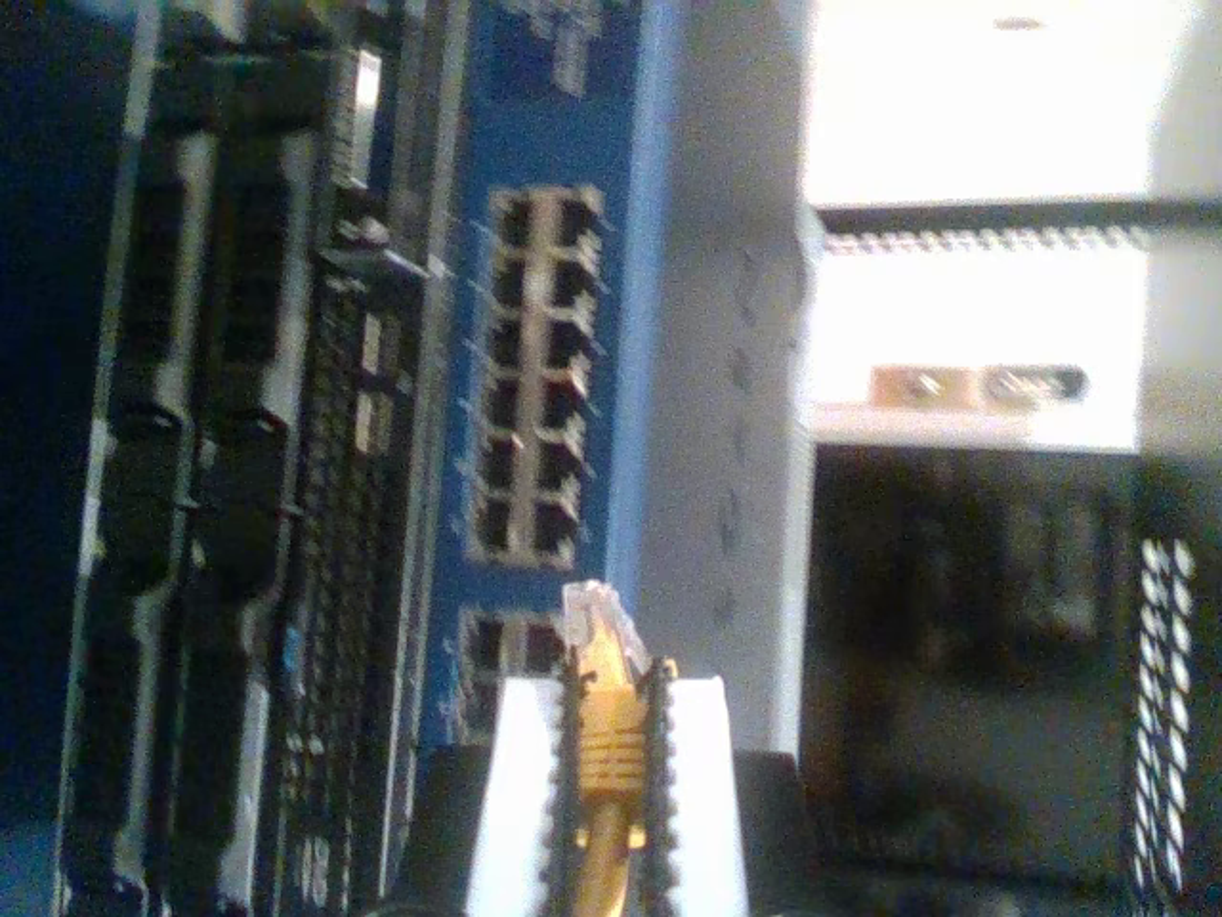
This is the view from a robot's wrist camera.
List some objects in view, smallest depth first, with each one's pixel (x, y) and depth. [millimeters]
blue network switch: [558, 241]; 260 mm
black rack server: [252, 577]; 262 mm

